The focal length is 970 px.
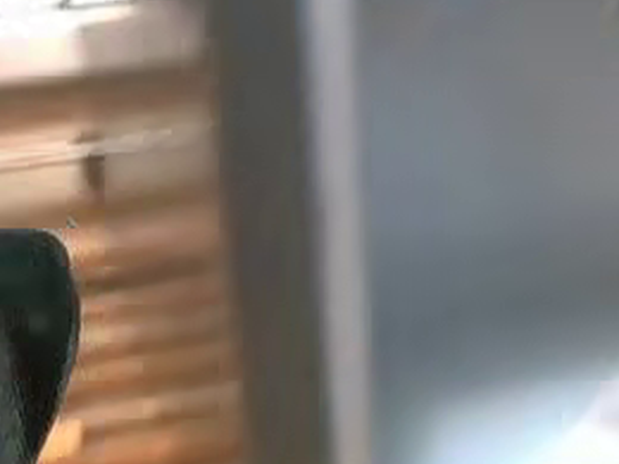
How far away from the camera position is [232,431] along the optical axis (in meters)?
0.246

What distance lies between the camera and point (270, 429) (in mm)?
241

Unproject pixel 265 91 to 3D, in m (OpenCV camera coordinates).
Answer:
(-0.009, -0.030, 0.204)

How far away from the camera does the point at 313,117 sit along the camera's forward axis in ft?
0.688

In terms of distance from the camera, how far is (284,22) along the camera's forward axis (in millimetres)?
199

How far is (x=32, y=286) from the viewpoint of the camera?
0.087 m

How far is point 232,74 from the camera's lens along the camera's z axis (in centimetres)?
20.0

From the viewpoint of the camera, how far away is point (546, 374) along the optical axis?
403 mm

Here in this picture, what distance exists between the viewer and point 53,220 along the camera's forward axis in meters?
0.663

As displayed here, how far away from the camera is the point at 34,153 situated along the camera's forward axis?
63.7 centimetres
